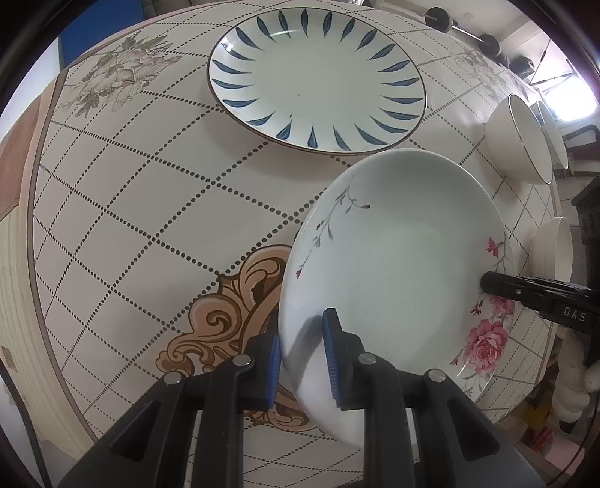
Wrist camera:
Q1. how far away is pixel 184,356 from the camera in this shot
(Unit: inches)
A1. 6.2 inches, roughly.

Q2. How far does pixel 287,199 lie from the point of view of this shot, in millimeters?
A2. The depth is 164 millimeters.

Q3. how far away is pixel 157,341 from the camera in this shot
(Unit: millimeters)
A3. I'd estimate 154 millimeters.

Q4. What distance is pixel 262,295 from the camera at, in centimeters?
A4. That's 16.4 centimeters.

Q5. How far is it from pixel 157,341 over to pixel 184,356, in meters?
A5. Looks like 0.027 meters.

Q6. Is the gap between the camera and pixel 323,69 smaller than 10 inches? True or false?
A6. true

